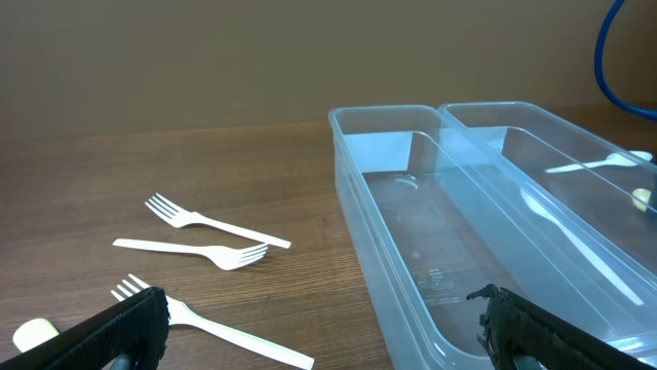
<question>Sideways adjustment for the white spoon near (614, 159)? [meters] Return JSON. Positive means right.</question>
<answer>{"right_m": 0.28}</answer>
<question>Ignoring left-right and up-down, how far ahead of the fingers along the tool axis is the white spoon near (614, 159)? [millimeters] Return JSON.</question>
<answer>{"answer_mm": 230}</answer>
